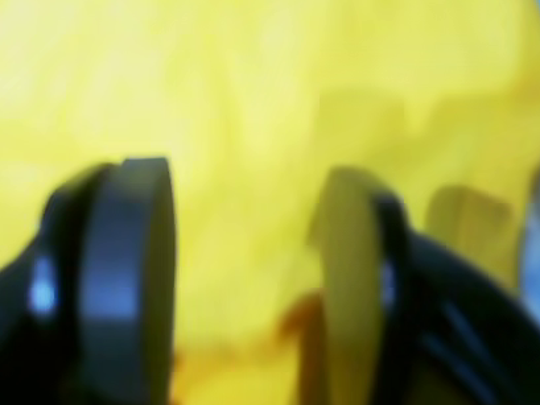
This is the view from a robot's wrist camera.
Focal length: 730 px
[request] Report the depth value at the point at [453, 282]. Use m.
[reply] around 0.087 m
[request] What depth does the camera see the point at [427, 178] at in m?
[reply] around 0.208 m
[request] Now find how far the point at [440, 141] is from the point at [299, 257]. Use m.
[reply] around 0.052 m
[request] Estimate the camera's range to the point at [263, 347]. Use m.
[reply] around 0.201 m
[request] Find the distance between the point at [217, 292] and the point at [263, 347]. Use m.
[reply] around 0.021 m
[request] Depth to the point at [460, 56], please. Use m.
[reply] around 0.216 m
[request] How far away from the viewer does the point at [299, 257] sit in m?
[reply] around 0.206 m
